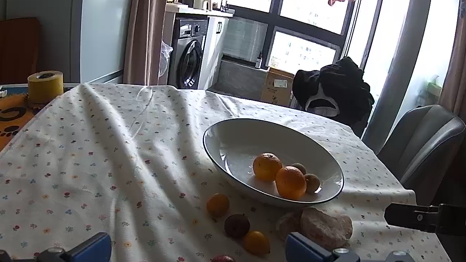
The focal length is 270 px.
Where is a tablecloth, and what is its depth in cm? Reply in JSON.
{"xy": [88, 162], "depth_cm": 32.9}
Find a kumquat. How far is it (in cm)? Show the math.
Position in the image: (256, 242)
Edge pixels: (250, 253), (264, 235)
Apparent span = sqrt((264 - 250)^2 + (253 - 235)^2) = 23 px
Actual span: about 2.2 cm
Distance = focal length * actual span / apparent span = 270 * 2.2 / 23 = 25.8 cm
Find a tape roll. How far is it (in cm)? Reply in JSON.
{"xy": [45, 85], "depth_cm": 44.8}
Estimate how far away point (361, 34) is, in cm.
176.5
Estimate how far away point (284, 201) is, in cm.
27.6
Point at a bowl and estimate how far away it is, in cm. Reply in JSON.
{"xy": [238, 133], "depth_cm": 41.1}
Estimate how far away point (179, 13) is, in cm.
151.0
